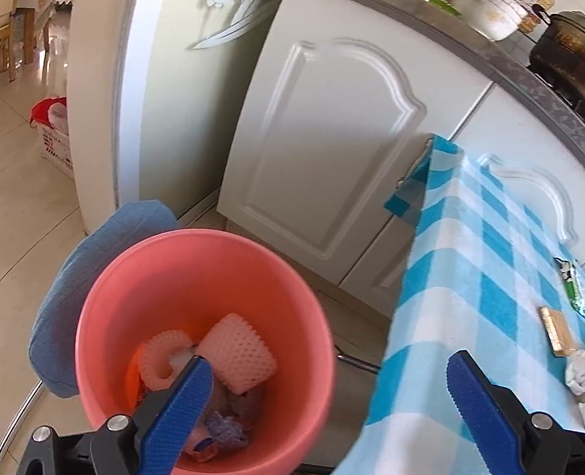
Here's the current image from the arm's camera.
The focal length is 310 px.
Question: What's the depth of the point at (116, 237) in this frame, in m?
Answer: About 0.286 m

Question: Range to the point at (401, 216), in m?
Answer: About 0.602 m

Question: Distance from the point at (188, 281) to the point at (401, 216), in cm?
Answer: About 44.8 cm

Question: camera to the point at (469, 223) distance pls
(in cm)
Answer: About 30.6 cm

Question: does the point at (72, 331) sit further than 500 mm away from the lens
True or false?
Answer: False

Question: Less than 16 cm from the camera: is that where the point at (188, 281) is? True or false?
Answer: False

